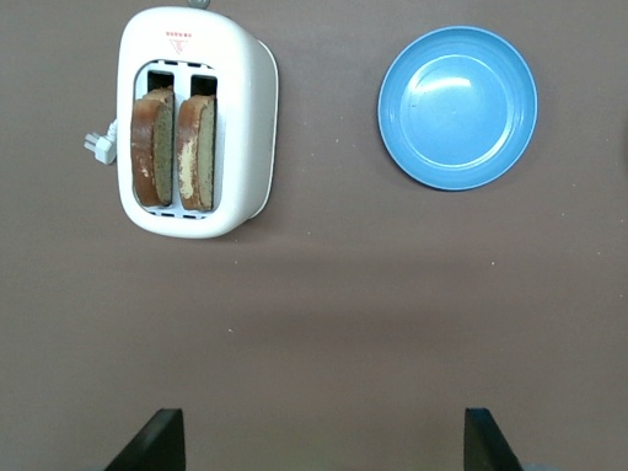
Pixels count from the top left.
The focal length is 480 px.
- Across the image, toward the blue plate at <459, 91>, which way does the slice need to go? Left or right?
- Right.
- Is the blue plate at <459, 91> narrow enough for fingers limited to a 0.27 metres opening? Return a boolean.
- True
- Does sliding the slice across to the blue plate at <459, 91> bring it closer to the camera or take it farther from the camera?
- Farther.
